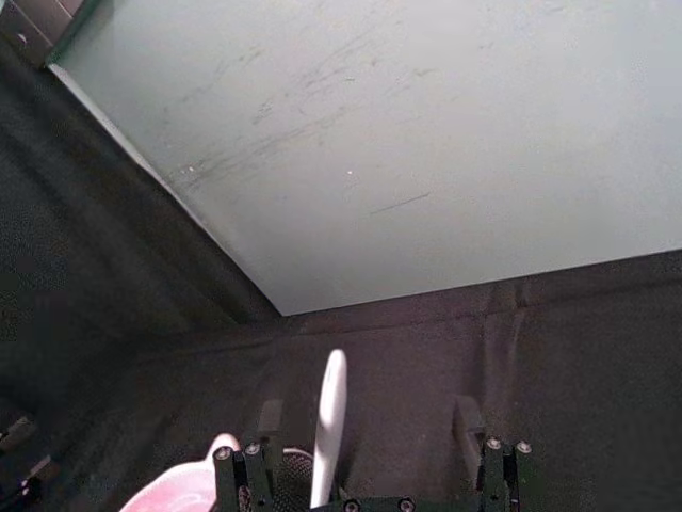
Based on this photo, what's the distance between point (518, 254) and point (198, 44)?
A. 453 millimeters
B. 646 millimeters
B

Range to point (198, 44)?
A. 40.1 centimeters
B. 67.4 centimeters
B

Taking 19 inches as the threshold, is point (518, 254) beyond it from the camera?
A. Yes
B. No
A

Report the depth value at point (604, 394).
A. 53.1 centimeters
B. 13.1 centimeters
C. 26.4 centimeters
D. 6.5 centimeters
C

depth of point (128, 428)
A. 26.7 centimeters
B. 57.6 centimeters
B

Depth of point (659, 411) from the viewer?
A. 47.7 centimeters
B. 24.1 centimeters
B

